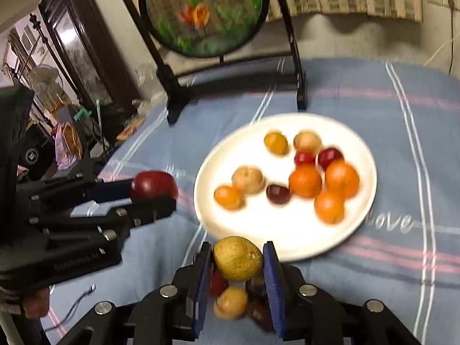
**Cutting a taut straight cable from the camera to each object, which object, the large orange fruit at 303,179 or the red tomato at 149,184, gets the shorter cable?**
the red tomato

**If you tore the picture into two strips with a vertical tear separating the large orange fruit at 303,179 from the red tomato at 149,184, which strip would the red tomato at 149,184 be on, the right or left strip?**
left

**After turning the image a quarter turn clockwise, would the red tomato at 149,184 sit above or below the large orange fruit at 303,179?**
above

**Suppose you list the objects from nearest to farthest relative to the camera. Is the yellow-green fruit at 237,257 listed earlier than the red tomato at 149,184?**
yes

